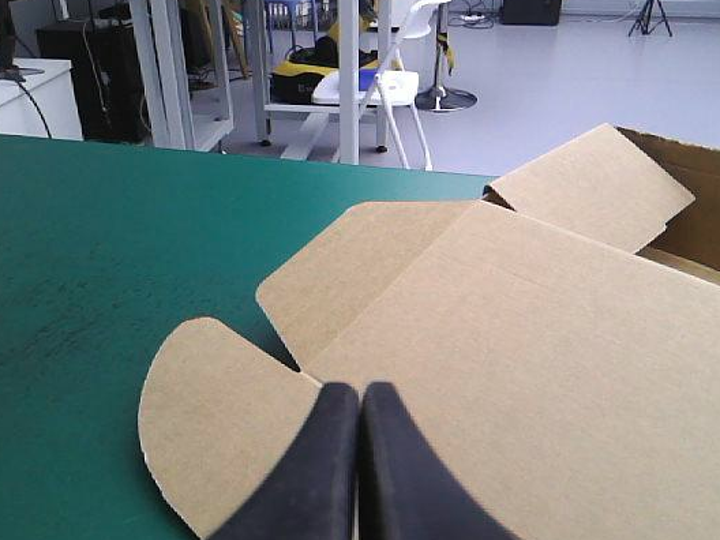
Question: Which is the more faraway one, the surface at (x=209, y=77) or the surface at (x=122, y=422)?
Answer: the surface at (x=209, y=77)

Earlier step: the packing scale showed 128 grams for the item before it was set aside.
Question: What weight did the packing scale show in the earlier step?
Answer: 128 grams

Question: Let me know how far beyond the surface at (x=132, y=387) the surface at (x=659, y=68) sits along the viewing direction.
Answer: 159.3 in

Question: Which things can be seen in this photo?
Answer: In view are an open cardboard box on a green table, dark gripper fingers, a white folding chair, a yellow and black bag, metal frames, a tripod and some cables.

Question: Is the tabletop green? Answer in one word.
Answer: Yes

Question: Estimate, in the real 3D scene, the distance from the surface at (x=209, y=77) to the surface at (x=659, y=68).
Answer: 115.3 in

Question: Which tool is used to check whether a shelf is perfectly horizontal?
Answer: A spirit level

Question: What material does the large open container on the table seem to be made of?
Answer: It seems to be made of brown cardboard.

